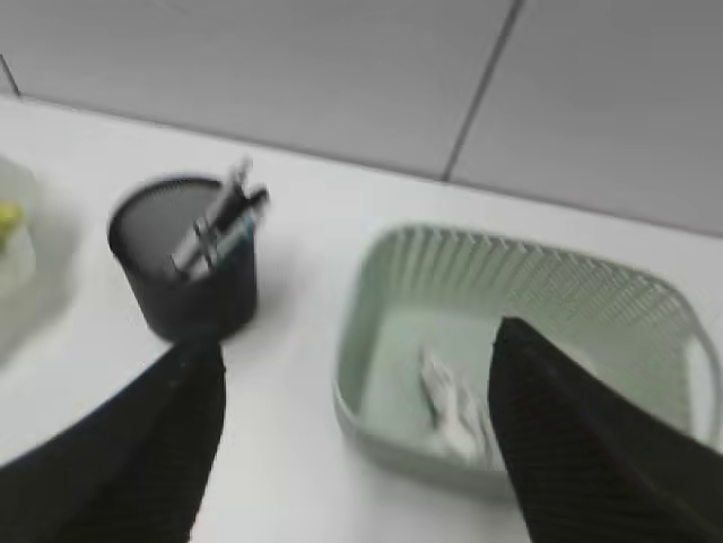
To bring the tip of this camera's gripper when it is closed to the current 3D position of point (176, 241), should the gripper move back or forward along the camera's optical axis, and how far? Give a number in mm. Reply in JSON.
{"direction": "forward", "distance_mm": 208}

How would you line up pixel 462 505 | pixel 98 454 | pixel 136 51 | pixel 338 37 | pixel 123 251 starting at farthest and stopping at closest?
pixel 136 51, pixel 338 37, pixel 462 505, pixel 123 251, pixel 98 454

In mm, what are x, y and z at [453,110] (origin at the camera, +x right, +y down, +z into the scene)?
(70, -110, 432)

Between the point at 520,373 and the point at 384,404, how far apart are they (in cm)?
27.3

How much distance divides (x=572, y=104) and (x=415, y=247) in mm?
167

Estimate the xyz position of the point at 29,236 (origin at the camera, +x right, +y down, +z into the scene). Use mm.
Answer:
(-242, -10, 405)

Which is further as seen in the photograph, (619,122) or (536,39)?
(619,122)

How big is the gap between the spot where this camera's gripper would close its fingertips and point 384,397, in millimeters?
257

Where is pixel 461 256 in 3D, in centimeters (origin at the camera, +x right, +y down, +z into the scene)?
(6.3, 0.3, 35.6)

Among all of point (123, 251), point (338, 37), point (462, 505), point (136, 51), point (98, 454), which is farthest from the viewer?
point (136, 51)

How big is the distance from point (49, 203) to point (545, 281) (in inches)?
14.44

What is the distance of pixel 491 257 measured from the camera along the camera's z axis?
35.3 centimetres

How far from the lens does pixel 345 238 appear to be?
44.0cm

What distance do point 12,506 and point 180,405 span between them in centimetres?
3.5

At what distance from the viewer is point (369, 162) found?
496 mm

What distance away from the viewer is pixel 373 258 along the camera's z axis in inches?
13.38

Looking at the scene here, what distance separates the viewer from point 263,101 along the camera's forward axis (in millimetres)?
463

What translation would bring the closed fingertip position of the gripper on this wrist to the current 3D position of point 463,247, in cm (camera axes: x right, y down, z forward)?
(6.4, -2.8, 22.8)

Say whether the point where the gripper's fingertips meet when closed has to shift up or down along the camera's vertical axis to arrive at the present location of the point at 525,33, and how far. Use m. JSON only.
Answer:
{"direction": "up", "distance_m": 0.169}

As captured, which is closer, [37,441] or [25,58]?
[37,441]

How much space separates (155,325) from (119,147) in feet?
0.619

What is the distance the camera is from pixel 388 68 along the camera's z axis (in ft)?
1.354

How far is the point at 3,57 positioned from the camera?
18.93 inches

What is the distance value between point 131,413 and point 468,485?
26.4cm

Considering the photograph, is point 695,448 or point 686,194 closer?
point 695,448

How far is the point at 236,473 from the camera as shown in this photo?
333 millimetres

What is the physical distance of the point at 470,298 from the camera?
39.2 cm
